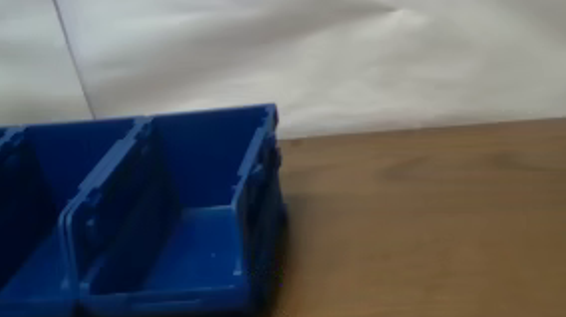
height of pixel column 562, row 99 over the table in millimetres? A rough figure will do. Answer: 21 mm.
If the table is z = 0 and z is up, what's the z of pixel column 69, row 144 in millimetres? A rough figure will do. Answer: 67 mm.
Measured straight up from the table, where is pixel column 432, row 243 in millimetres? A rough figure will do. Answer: 0 mm.
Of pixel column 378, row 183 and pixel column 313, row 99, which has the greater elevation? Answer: Pixel column 313, row 99.
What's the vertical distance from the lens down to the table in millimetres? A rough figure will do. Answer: 249 mm.
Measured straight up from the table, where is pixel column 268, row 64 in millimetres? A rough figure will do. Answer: 77 mm.
